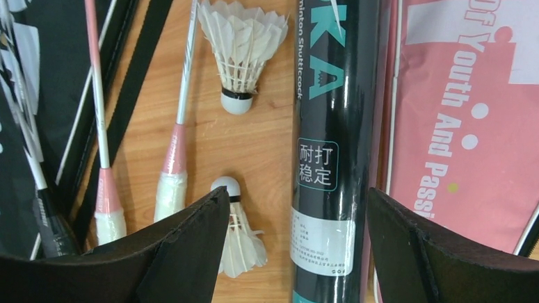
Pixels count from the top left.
After a 30 cm push forward along its pointing axis, is the end effector still shy of the black strap @ [161, 7]? no
The gripper tips — how far from the pink cover @ [492, 99]? A rough figure will do. From the end effector fingertips to the pink cover @ [492, 99] it is 17 cm.
Fingertips to the shuttlecock @ [244, 32], what's the distance? A rough figure will do. Measured at the fingertips, my distance to the shuttlecock @ [244, 32] is 12 cm.
Which way to the black tube @ [339, 51] from the tool tip, left or right? To line up with the black tube @ [339, 51], the gripper must shift right.
distance left right from fingers to the black strap @ [161, 7]? A rough figure will do. Lining my fingers up with the black strap @ [161, 7] takes a sideways move of 12 cm left.
Would the hand remain short of the black tube @ [339, 51] following a 14 cm forward move along its axis? no
